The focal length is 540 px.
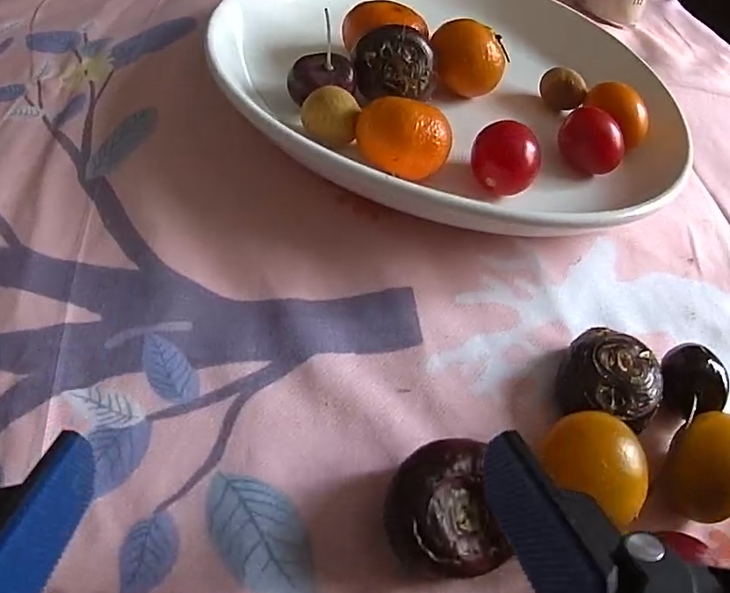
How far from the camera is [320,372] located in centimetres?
17.0

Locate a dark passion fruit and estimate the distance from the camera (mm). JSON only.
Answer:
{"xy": [440, 510], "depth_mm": 132}

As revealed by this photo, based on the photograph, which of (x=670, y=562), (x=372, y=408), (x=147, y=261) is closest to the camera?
(x=670, y=562)

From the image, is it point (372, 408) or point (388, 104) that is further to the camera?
point (388, 104)

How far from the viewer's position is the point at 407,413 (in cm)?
16.7

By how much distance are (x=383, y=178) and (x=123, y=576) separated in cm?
14.6

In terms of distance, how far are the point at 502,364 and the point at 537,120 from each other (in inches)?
5.91

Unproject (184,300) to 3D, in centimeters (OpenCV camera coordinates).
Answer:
(-6.2, 0.1, 17.9)

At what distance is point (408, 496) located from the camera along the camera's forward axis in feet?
0.438

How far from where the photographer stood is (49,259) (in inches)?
7.15

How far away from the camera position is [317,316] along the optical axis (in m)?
0.182

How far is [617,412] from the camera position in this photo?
0.156 meters

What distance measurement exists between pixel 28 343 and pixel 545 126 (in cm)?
25.8

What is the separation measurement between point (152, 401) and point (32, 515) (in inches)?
3.15

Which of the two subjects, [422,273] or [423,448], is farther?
[422,273]

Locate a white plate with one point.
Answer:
[650, 191]

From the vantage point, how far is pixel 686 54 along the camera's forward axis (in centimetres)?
38.5

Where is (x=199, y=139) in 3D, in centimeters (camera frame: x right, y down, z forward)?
(-7.2, -7.0, 22.6)

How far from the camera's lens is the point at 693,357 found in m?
0.169
